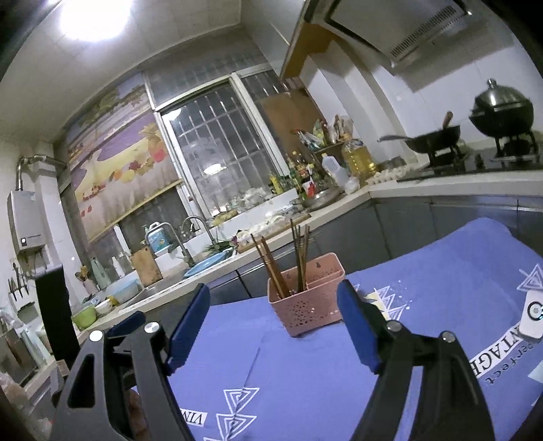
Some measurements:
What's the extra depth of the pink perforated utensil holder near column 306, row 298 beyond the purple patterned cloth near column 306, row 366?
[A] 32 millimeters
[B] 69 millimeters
[B]
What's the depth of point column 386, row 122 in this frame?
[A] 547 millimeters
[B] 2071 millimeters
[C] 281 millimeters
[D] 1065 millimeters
[D]
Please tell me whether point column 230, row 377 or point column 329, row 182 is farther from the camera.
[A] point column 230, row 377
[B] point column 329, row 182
[B]
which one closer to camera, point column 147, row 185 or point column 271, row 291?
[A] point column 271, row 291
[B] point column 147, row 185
[A]
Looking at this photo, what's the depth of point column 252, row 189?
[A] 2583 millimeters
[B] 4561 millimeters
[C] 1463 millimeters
[C]
